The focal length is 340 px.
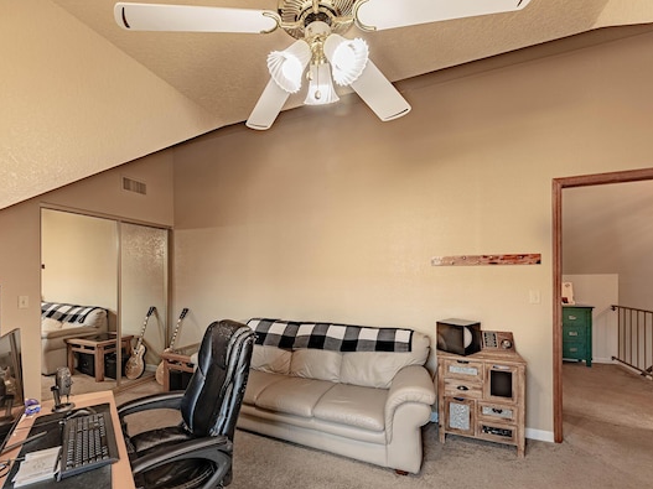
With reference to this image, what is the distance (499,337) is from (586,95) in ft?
6.61

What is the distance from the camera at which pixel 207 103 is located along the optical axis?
2459 mm

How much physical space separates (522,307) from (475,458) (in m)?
1.22

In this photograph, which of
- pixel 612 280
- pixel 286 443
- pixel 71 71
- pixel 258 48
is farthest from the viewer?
pixel 612 280

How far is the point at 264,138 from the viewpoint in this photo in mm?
3979

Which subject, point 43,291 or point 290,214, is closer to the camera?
point 290,214

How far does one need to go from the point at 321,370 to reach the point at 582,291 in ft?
15.2

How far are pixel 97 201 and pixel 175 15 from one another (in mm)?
3058

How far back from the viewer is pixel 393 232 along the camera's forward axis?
334 centimetres

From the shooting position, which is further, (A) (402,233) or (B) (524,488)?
(A) (402,233)

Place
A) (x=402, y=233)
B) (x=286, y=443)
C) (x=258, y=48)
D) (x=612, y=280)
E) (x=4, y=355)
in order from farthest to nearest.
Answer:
(x=612, y=280) → (x=402, y=233) → (x=286, y=443) → (x=258, y=48) → (x=4, y=355)

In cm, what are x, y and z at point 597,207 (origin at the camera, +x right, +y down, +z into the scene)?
(397, -55, 533)

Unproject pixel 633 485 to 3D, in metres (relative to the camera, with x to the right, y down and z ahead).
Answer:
(1.90, 1.50, 2.28)

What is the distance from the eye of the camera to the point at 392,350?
298 cm

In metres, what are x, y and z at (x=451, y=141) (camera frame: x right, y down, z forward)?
(1.11, -0.93, 3.17)

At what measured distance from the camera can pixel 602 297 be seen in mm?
5414

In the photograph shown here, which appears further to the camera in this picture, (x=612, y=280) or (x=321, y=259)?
(x=612, y=280)

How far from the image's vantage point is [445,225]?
3168mm

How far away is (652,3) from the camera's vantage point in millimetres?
1799

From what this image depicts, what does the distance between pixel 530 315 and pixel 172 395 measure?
9.00ft

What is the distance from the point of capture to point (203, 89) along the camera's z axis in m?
2.27

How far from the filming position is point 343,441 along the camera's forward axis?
2.47 meters

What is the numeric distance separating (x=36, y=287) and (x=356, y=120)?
3375mm
